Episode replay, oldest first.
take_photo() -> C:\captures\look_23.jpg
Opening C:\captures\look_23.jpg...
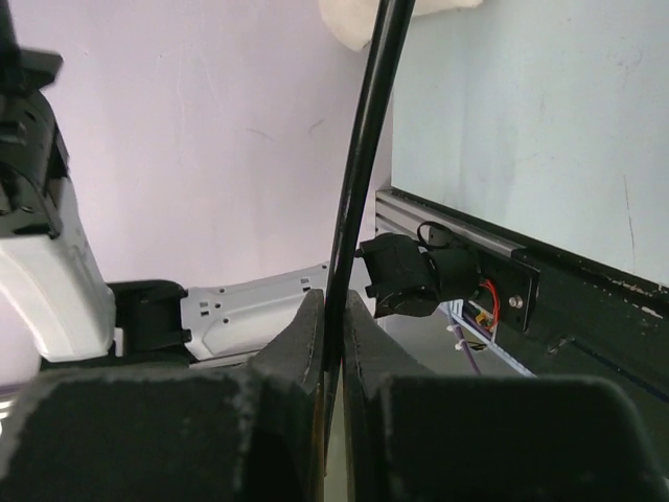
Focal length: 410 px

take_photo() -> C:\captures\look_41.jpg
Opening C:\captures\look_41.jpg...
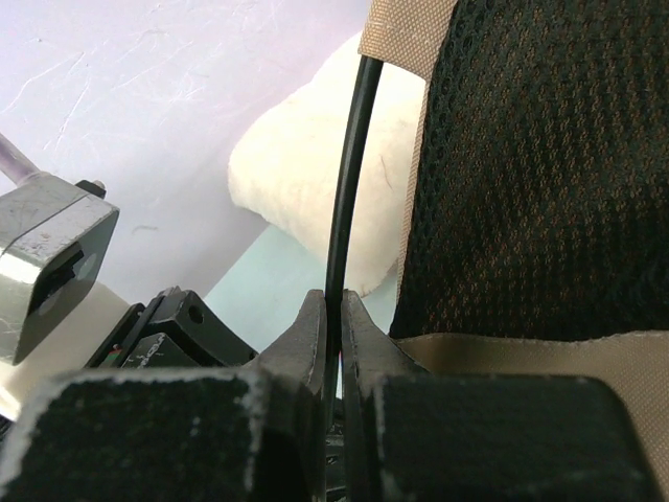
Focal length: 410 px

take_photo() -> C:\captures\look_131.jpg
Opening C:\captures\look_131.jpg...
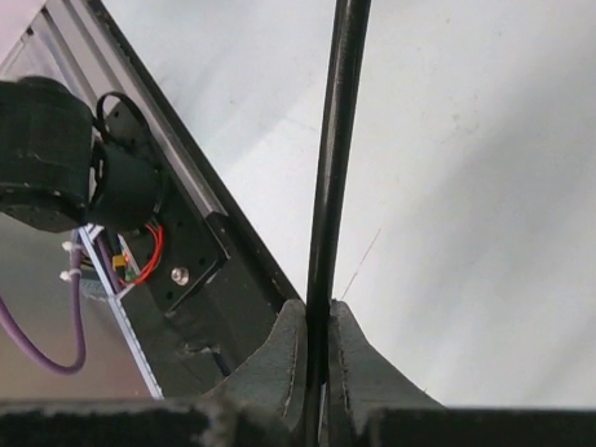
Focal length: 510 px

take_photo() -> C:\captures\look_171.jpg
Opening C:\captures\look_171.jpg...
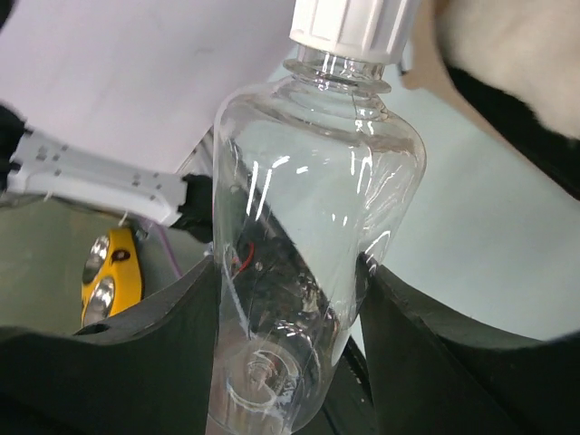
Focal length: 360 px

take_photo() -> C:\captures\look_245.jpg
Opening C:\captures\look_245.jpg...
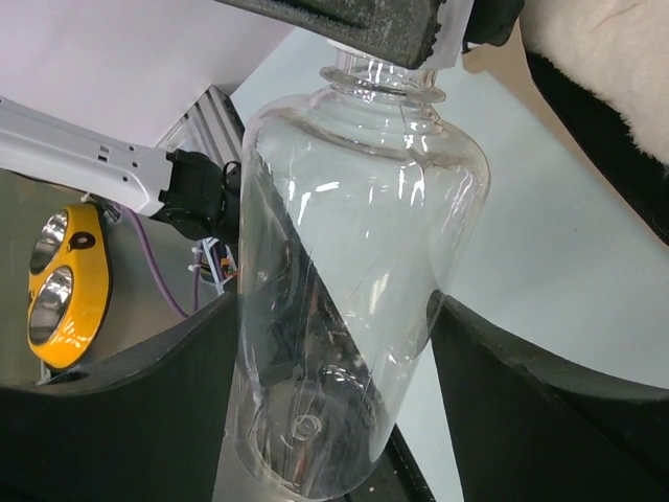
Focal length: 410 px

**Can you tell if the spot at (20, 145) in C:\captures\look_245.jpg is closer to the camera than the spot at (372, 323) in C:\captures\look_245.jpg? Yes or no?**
no

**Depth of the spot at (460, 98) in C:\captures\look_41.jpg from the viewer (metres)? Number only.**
0.126

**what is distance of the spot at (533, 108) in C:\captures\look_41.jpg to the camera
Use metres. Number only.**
0.123

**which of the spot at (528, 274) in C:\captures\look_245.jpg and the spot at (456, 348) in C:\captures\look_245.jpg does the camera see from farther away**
spot at (528, 274) in C:\captures\look_245.jpg

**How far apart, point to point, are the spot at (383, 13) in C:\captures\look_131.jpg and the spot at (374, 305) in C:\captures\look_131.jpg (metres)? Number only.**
0.204

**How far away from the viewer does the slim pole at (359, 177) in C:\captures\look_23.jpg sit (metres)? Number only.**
0.100

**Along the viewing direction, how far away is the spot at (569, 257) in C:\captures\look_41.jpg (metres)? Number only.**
0.131

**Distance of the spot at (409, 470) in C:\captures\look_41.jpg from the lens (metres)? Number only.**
0.030

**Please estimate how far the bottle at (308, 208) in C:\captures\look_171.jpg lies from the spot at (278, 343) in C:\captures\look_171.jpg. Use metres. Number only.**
0.054

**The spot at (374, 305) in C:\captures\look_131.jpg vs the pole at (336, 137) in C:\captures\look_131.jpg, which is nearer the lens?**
pole at (336, 137) in C:\captures\look_131.jpg

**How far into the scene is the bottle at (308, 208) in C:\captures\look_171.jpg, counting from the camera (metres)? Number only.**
0.111

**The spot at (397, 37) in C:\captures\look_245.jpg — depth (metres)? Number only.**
0.089

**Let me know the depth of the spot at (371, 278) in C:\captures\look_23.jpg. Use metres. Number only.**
0.434

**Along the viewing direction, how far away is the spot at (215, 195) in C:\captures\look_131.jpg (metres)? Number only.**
0.409

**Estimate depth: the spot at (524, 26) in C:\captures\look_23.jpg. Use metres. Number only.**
0.387

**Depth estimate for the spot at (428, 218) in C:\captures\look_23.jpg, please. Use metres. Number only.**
0.591

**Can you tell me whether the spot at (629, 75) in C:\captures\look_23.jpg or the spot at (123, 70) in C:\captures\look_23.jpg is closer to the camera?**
spot at (629, 75) in C:\captures\look_23.jpg

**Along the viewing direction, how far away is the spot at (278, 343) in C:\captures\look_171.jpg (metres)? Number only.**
0.132

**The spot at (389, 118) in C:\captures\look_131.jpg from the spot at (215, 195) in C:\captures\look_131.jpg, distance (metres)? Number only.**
0.152

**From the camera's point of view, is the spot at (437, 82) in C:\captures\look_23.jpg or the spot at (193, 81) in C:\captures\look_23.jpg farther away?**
spot at (193, 81) in C:\captures\look_23.jpg

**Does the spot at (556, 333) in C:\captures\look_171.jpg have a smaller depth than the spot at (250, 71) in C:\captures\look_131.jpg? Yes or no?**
yes

